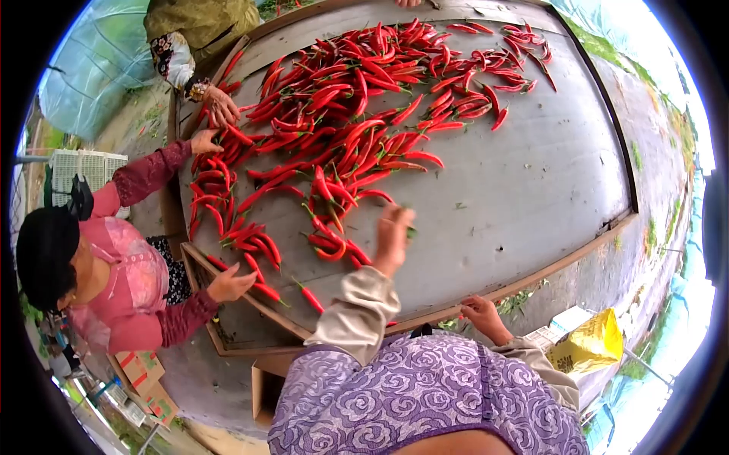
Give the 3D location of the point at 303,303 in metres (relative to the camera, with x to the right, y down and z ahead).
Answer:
(-0.185, 0.222, 0.654)

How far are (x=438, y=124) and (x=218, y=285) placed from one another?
749 mm

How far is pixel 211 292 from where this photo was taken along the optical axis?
0.520 meters

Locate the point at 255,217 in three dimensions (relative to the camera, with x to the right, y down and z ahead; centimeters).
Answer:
(-32.8, -3.4, 63.9)

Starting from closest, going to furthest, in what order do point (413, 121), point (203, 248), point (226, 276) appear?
point (226, 276)
point (413, 121)
point (203, 248)

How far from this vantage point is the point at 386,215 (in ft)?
1.558

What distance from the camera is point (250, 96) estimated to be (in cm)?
64.2

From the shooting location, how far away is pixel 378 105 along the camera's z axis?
0.606 m

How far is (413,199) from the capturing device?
0.616m

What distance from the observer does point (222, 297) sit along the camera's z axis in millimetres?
530

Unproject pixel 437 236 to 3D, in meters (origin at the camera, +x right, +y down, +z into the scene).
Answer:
(0.196, 0.022, 0.620)

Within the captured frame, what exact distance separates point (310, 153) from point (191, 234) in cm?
53.4

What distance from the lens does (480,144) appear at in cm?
58.8

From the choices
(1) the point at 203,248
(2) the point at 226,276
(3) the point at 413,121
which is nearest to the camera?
(2) the point at 226,276

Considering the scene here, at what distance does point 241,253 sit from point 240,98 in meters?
0.545

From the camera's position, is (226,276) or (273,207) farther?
(273,207)

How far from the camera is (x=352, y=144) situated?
0.585 meters

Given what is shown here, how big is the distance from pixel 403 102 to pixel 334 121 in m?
0.204

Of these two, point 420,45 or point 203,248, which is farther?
point 203,248

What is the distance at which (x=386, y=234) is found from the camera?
0.460m

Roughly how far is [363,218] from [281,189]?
0.249 metres

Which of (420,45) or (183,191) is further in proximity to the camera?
(183,191)

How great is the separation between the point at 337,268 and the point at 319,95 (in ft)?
1.581
